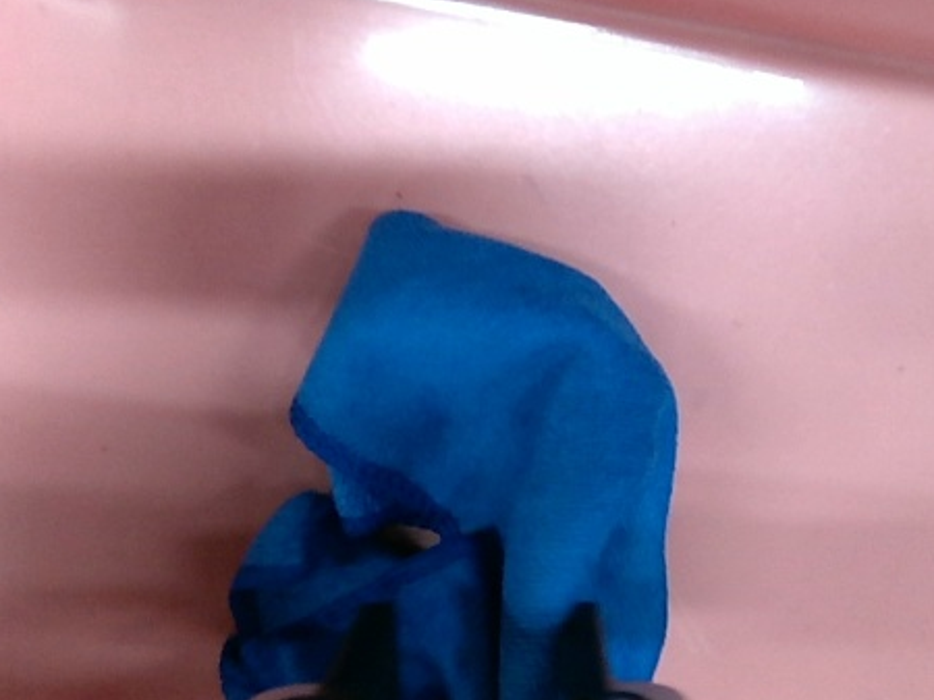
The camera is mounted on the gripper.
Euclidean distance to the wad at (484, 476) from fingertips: 3 cm
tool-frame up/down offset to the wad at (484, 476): 3 cm up
